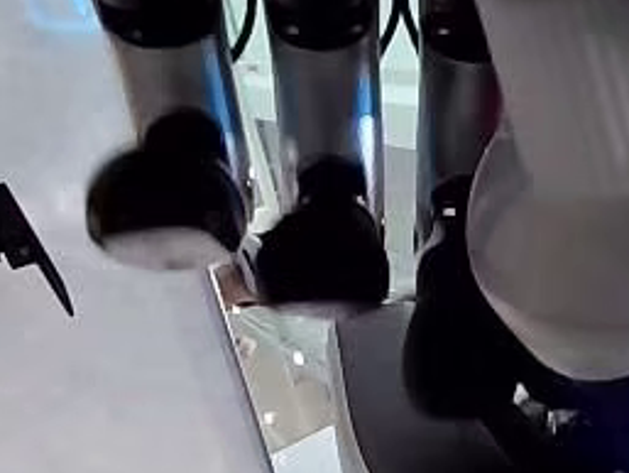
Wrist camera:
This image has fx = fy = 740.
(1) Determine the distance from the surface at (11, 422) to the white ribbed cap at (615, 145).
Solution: Roughly 652 mm in a straight line.
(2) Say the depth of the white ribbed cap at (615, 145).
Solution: I'd estimate 67 mm.
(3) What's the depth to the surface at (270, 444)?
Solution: Roughly 754 mm from the viewpoint.
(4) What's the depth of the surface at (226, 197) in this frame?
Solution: Roughly 116 mm from the viewpoint.
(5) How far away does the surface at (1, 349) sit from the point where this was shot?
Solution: The depth is 621 mm.
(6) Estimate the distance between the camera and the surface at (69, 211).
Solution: Estimated at 622 mm.
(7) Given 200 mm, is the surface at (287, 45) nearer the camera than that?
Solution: Yes
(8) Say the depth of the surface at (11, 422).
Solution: Estimated at 638 mm.
